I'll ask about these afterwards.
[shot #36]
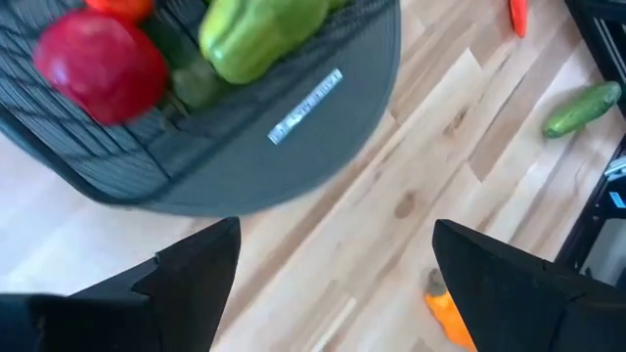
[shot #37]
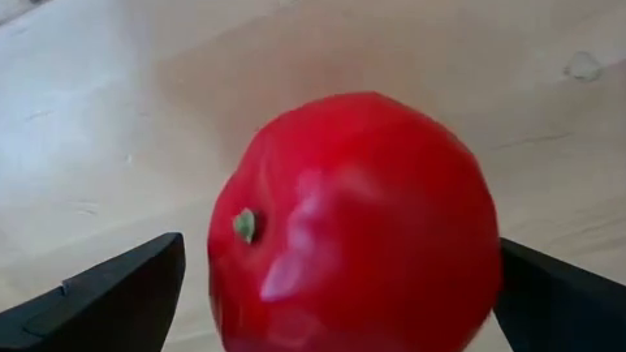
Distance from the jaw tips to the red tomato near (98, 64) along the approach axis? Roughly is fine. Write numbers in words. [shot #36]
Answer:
Ninety-five millimetres.
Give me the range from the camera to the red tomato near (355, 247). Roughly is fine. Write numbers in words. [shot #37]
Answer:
Seventy-three millimetres.
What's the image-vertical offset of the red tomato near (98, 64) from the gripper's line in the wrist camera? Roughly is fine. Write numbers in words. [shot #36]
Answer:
Up fifty-six millimetres.
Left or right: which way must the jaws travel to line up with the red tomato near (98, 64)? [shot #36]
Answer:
Left.
